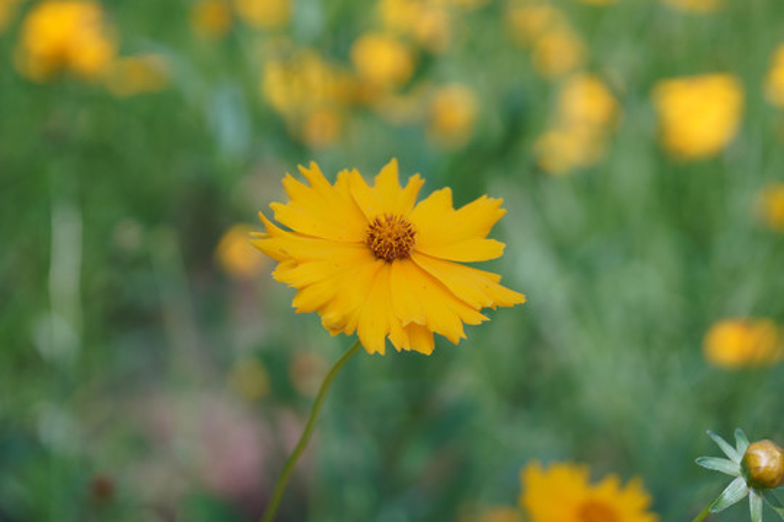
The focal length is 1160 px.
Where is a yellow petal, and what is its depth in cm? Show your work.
Location: (469, 283)
Opposite edges: (411, 257), (520, 303)
Apparent size = sqrt((520 - 411)^2 + (303 - 257)^2) = 118 px
Real size ≈ 2.1 cm
Depth = focal length * real size / apparent size = 1160 * 2.1 / 118 = 20.6 cm
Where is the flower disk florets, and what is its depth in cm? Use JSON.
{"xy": [391, 238], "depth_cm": 22.3}
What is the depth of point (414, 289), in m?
0.21
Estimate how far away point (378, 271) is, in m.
0.22
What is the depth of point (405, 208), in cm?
23.0
